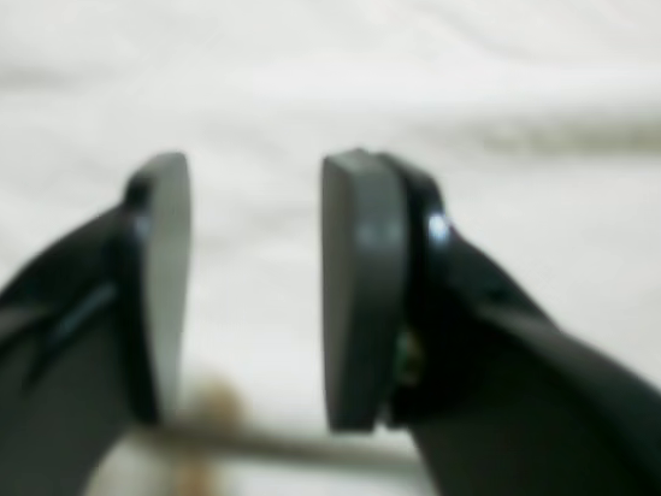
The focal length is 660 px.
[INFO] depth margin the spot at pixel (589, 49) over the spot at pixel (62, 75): 5.0 cm
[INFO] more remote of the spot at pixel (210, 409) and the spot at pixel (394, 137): the spot at pixel (394, 137)
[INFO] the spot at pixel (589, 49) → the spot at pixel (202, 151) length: 14.6 cm
